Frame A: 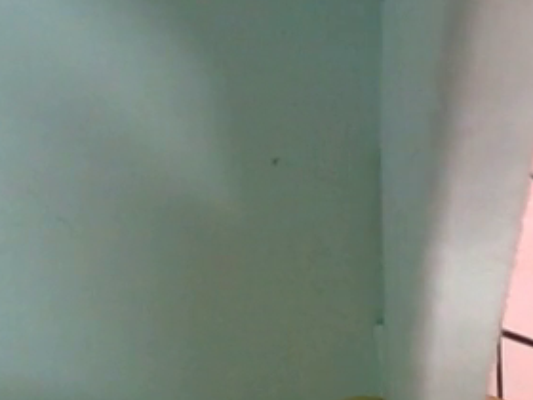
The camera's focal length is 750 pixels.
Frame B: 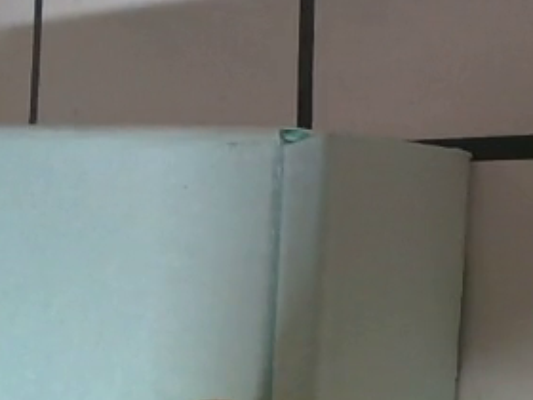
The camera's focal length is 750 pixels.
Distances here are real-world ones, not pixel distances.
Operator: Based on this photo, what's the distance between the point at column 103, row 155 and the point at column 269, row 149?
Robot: 3.5 cm
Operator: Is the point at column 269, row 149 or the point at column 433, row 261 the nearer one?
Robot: the point at column 269, row 149
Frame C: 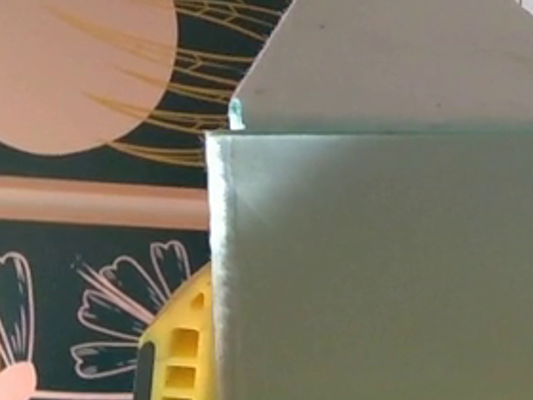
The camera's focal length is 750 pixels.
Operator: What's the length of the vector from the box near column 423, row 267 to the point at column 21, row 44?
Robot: 79.7 cm
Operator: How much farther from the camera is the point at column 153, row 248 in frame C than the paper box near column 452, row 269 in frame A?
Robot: 76.2 cm
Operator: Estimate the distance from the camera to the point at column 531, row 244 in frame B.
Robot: 11.6 cm
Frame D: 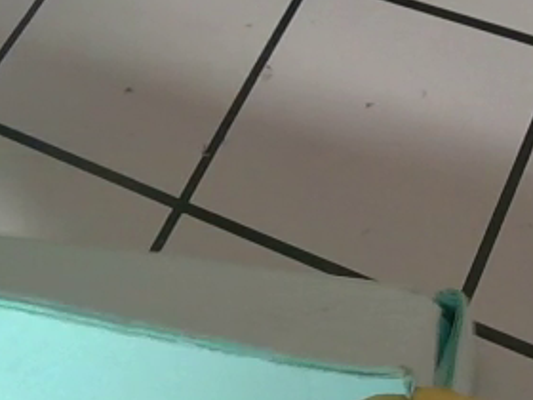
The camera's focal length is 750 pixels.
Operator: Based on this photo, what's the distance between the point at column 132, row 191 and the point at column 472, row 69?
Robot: 12.4 cm
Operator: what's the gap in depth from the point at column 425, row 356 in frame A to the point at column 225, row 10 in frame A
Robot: 5.0 cm
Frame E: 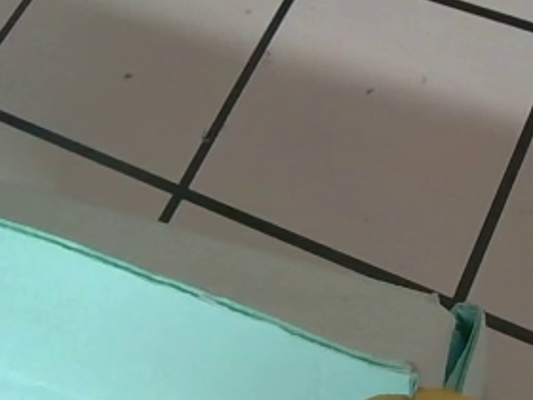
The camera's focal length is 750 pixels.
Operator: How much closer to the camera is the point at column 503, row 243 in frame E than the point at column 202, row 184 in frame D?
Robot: 3.8 cm
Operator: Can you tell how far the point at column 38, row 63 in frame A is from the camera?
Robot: 11.6 cm
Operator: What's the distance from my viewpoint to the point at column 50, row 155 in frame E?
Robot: 28.0 cm
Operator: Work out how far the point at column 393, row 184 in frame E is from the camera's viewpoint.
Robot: 24.1 cm
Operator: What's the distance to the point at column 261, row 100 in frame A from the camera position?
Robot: 11.3 cm
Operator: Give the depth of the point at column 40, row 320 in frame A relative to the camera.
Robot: 14.2 cm
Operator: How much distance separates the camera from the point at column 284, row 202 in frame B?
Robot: 9.0 cm
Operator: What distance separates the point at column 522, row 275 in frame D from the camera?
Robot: 22.1 cm
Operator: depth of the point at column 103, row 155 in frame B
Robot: 11.6 cm
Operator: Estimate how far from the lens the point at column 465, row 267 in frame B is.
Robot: 12.4 cm
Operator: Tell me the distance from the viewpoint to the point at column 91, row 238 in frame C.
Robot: 81.3 cm
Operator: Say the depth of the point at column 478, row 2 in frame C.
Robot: 11.6 cm
